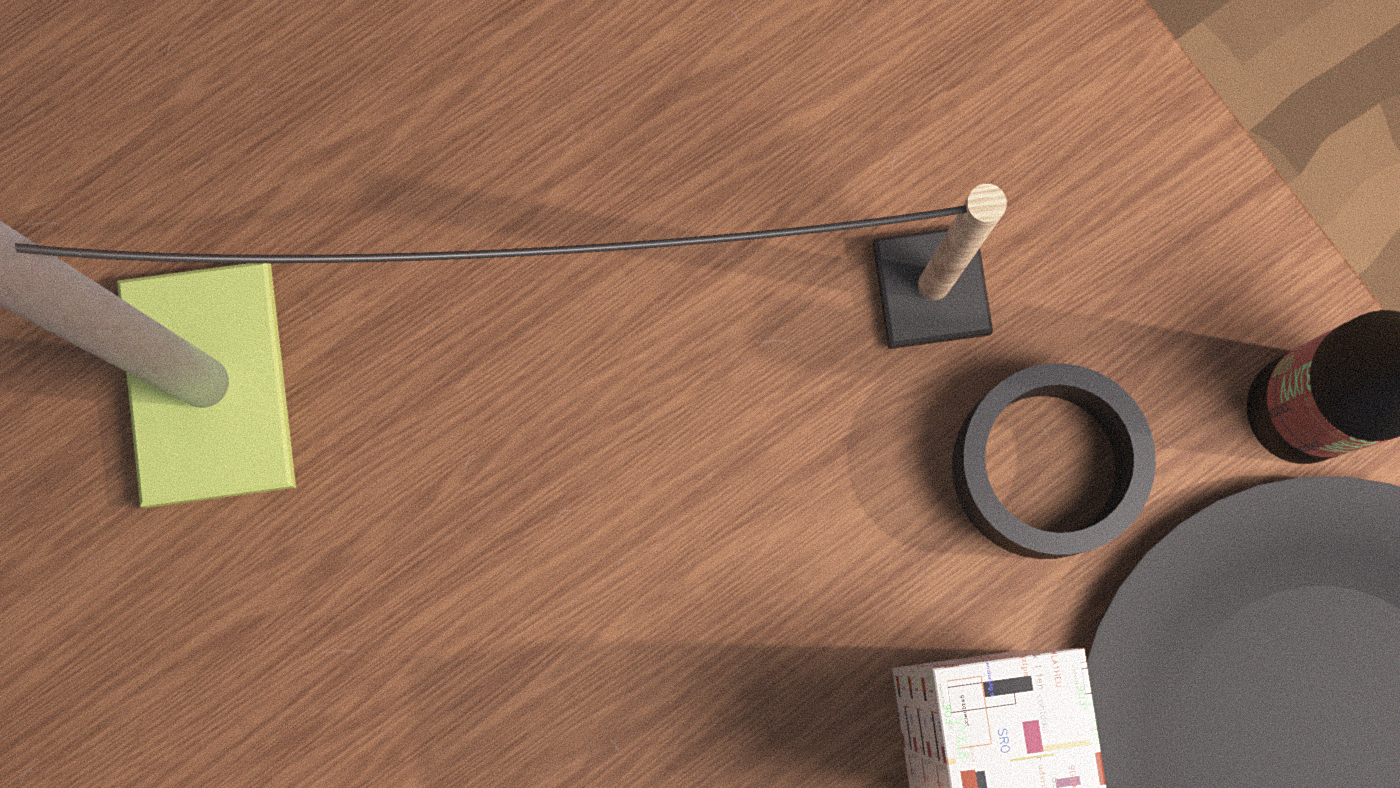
In this picture, how far from the camera is the spot at pixel column 186, row 387 (cm)? A rough figure will do. Just the number. 104
Range to the spot at pixel column 1203, row 537 (cm)? A rough figure will do. Just the number. 109
The spot at pixel column 297, row 632 — depth (cm)? A rough figure will do. Just the number. 110
